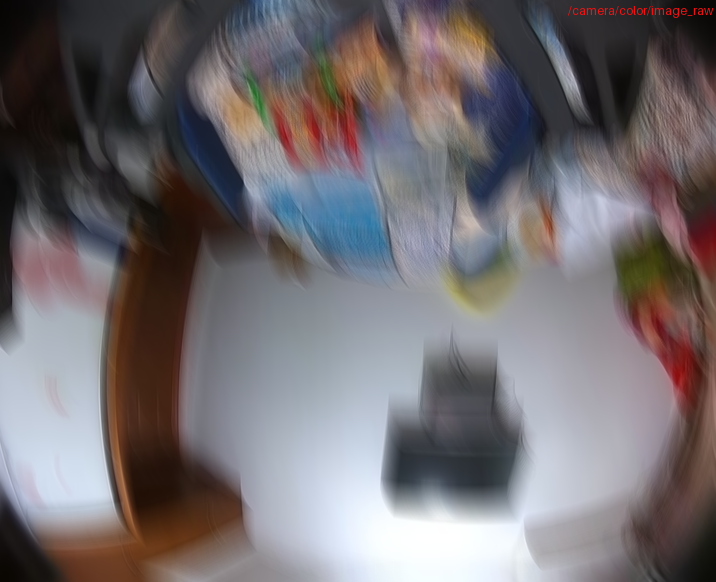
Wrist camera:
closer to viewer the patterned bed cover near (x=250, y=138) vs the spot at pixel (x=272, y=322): the patterned bed cover near (x=250, y=138)
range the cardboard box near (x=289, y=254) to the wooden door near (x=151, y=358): 4.5ft
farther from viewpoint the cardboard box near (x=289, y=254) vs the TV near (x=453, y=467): the cardboard box
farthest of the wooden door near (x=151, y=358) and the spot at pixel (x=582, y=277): the wooden door near (x=151, y=358)
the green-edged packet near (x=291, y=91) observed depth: 0.8ft
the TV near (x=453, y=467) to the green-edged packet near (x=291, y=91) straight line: 5.2ft
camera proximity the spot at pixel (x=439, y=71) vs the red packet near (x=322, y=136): the spot at pixel (x=439, y=71)
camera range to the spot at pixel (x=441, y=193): 1.4ft
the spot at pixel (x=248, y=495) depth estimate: 5.1ft
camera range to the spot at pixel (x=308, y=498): 4.7ft
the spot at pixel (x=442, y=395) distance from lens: 4.3ft
